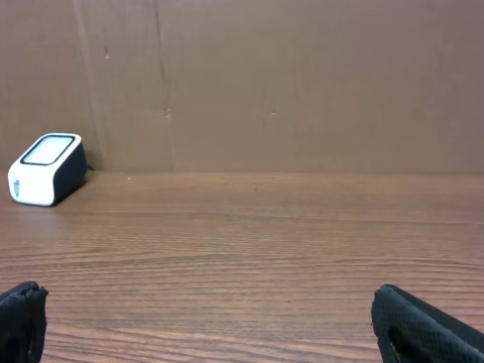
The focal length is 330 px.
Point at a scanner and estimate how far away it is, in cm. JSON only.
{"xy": [46, 168], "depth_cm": 52.7}
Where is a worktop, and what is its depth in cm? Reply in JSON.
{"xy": [249, 251], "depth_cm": 41.4}
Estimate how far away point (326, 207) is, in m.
0.504
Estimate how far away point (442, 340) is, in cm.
6.7
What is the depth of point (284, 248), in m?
0.416
